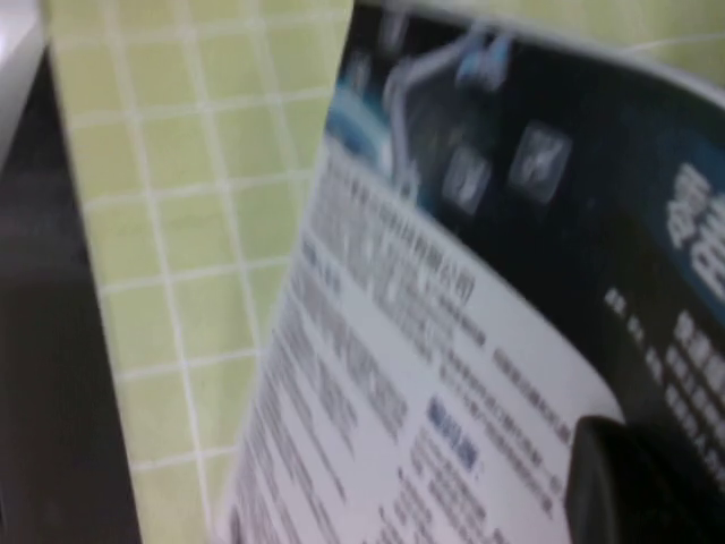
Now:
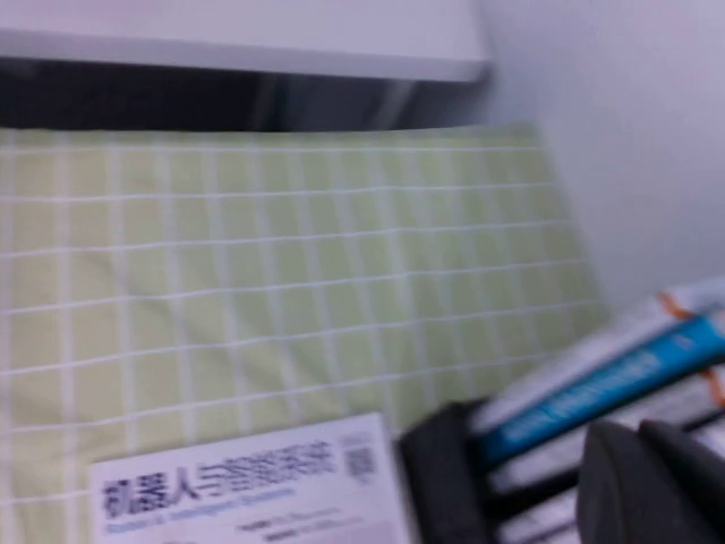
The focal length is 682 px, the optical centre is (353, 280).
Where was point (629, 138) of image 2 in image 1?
out of view
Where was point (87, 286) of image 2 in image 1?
out of view
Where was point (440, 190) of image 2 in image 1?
out of view
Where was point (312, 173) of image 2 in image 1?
out of view
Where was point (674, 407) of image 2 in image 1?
out of view
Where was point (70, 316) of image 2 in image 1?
out of view
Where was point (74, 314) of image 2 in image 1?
out of view
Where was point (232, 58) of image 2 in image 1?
out of view
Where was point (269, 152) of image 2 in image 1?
out of view
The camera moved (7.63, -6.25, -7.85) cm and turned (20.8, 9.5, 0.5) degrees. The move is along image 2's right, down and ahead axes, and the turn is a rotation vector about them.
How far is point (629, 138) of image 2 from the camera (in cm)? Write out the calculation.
In image 1: out of view, so can't triangulate
Depth by eye ≈ 65.4 cm
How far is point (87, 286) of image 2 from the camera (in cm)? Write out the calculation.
In image 1: out of view, so can't triangulate
Depth by eye ≈ 55.0 cm
